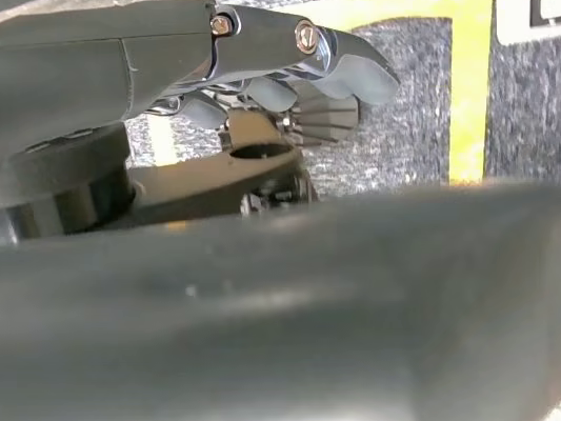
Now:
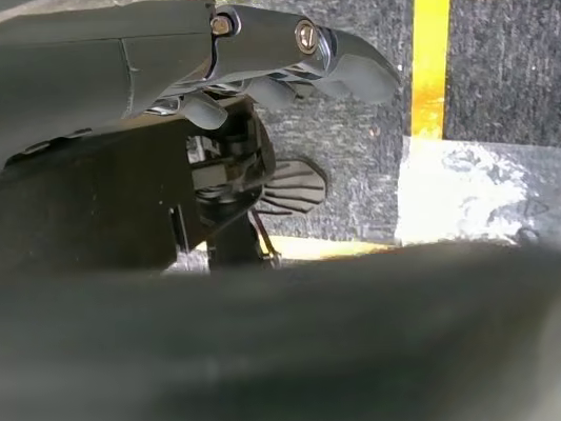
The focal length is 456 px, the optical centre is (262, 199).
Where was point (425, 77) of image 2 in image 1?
[464, 121]
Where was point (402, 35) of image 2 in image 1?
[440, 79]
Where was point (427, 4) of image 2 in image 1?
[466, 50]
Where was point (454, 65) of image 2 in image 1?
[494, 110]
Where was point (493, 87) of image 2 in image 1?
[536, 132]
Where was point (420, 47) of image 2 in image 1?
[458, 92]
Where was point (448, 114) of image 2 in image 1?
[489, 158]
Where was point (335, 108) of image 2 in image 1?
[369, 152]
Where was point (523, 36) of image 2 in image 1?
out of view
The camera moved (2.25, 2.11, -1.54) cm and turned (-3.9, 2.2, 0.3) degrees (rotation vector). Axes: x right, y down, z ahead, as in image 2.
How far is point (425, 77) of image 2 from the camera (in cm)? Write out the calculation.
Same point in image 1: (464, 121)
Lens distortion: small
With the camera's turn undone = (464, 121) rotated by (3.9, -2.2, -0.3) degrees = (446, 89)
Shift in x = 446 - 425 = 21 px
Pixels from centre = 446 - 262 = 184 px
Depth = (focal length * move right - pixels from centre * move ahead) / shift = (456 * 2.25 - 184 * (-1.54)) / 21 = (1026 - (-283.36)) / 21 = 1309.36 / 21 = 62.4 cm
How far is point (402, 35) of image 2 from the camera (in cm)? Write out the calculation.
Same point in image 1: (440, 79)
Lens distortion: small
With the camera's turn undone = (440, 79) rotated by (3.9, -2.2, -0.3) degrees = (423, 46)
Shift in x = 423 - 402 = 21 px
Pixels from centre = 423 - 262 = 161 px
Depth = (focal length * move right - pixels from centre * move ahead) / shift = (456 * 2.25 - 161 * (-1.54)) / 21 = (1026 - (-247.94)) / 21 = 1273.94 / 21 = 60.7 cm
